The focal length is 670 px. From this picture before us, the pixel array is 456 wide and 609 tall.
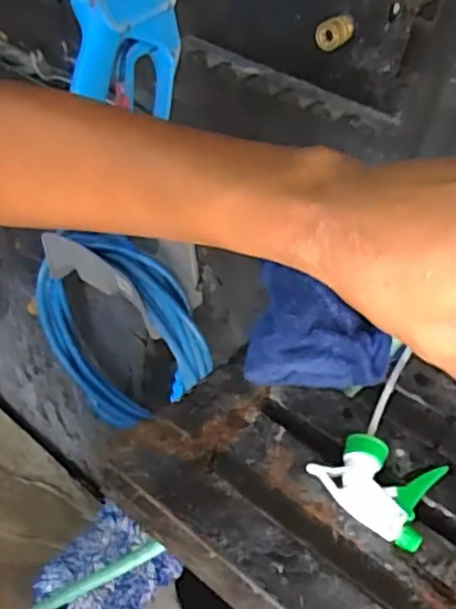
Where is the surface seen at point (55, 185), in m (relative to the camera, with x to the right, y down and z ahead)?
(-0.092, -0.062, 0.353)

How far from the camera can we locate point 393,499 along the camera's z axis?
49.4 centimetres

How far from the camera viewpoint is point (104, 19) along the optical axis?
2.115ft

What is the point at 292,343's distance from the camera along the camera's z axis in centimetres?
55.0

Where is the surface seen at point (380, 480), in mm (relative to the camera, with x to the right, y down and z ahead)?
(113, 135, 507)

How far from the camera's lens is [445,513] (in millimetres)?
510

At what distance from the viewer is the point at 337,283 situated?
0.297 m

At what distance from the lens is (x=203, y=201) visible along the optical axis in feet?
1.037

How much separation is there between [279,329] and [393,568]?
0.201m

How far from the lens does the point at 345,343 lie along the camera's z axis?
57.6 centimetres

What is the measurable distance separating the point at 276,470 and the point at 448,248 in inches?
11.48

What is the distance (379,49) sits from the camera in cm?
64.5

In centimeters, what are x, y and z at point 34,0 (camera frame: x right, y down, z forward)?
(-28.2, -43.2, 97.8)

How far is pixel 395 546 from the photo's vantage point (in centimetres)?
48.0
